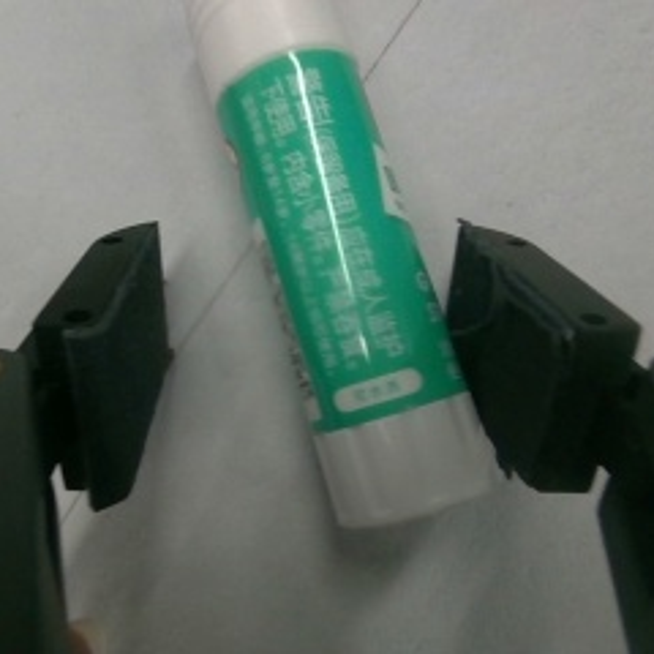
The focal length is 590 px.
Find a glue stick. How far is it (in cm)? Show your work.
Position in the image: (339, 260)
Opposite edges: (271, 271), (410, 225)
Span in pixels = sqrt((410 - 271)^2 + (271 - 225)^2) = 146 px
Physical span: about 2.2 cm
Depth = focal length * physical span / span in pixels = 590 * 2.2 / 146 = 8.9 cm
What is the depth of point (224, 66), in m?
0.091
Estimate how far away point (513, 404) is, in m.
0.075
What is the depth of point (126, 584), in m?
0.097
